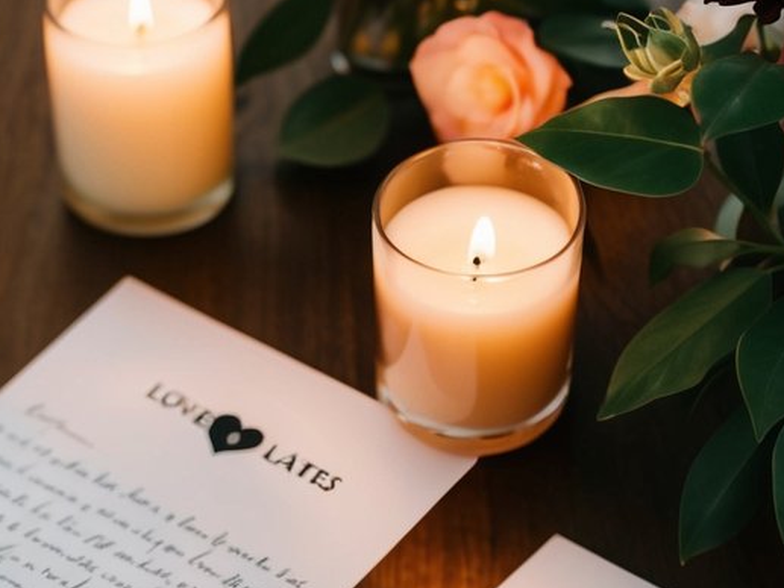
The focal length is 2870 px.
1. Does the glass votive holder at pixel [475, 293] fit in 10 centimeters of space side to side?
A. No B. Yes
B
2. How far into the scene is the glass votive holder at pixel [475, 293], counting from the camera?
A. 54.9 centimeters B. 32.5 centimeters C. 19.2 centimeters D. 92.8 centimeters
D
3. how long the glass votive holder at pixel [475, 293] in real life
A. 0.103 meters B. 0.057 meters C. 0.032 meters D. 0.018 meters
A
